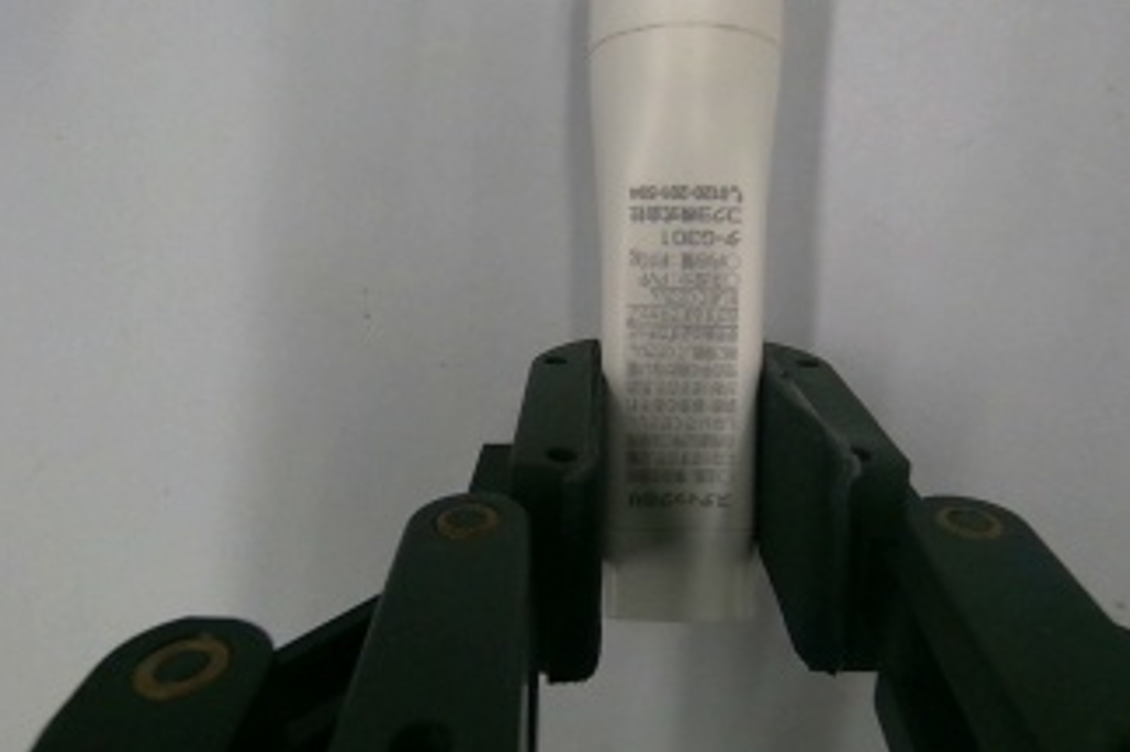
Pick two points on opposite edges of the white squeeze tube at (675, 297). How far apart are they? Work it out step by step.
Actual span ≈ 1.9 cm
Edges: (601, 294), (762, 302)
Span in pixels = √((762 - 601)² + (302 - 294)²) = 161 px
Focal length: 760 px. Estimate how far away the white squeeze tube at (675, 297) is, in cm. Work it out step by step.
Depth = focal length × actual span / span in pixels = 760 × 1.9 / 161 = 9.0 cm
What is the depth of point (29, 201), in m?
0.127
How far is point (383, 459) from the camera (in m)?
0.121
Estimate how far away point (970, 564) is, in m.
0.066
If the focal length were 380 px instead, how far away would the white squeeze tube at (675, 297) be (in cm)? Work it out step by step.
Depth = focal length × actual span / span in pixels = 380 × 1.9 / 161 = 4.5 cm
